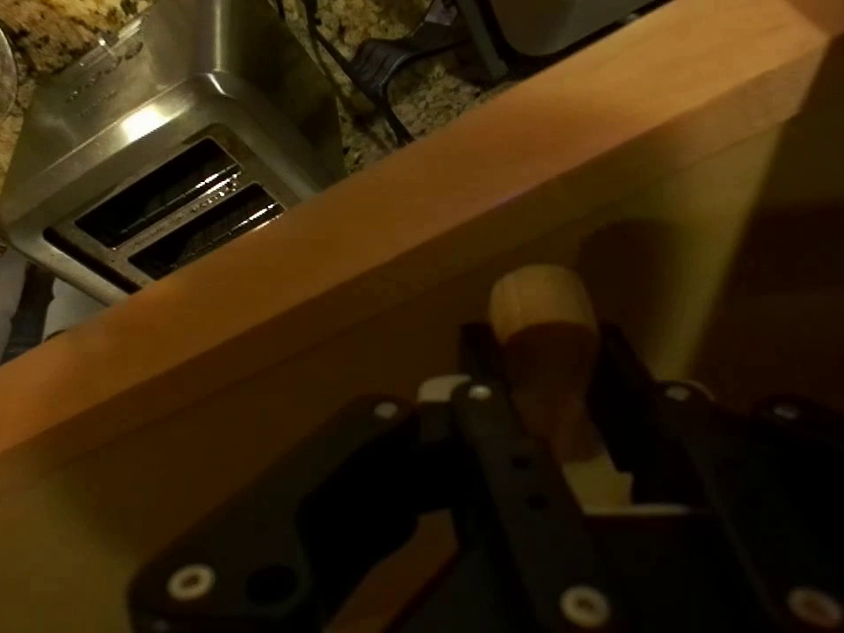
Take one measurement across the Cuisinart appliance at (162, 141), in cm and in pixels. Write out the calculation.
Actual size ≈ 30.8 cm
Edge pixels: (5, 237), (307, 54)
Apparent size = √((307 - 5)² + (237 - 54)²) = 353 px
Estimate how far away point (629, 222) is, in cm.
17.7
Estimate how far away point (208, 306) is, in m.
0.197
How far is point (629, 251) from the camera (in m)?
0.185
